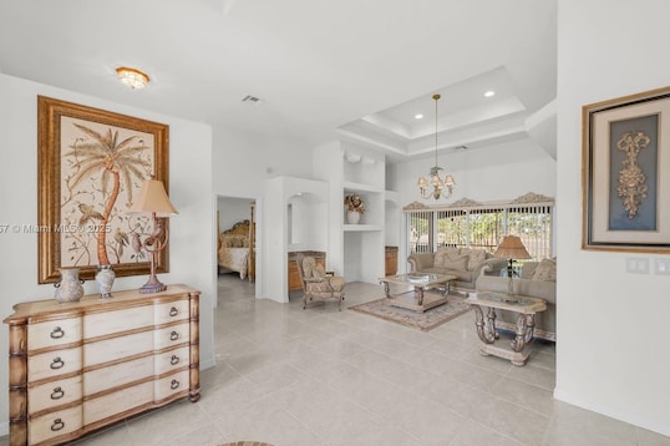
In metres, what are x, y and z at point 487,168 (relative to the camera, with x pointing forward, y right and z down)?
(6.89, 3.65, -1.28)

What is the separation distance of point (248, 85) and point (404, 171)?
5.39 metres

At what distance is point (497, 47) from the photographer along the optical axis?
10.5 ft

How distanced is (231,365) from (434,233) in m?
6.20

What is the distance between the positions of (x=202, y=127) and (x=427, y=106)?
165 inches

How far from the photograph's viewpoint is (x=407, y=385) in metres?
2.65

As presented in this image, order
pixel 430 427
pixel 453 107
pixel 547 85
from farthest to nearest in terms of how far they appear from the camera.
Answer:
pixel 453 107, pixel 547 85, pixel 430 427

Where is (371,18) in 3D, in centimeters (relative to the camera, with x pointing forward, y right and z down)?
(282, 36, -193)

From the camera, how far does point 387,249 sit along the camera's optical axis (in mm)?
8212

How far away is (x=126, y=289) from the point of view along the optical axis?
8.74 feet

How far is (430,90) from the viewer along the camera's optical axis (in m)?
4.23

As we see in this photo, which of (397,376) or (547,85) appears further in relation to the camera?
(547,85)

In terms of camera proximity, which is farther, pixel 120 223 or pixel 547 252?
pixel 547 252

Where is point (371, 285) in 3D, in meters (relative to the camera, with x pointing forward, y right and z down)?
(7.53, 0.97, 1.62)

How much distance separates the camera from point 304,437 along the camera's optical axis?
6.60 ft

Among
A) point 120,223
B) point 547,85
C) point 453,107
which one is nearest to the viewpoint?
point 120,223

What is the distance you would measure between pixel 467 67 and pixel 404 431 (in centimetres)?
391

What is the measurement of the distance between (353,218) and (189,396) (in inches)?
209

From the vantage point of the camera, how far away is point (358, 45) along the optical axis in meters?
3.26

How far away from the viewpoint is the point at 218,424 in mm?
2195

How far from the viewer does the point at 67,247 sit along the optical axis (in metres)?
2.44

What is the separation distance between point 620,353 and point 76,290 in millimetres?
3979

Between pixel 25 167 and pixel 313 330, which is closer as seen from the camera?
pixel 25 167
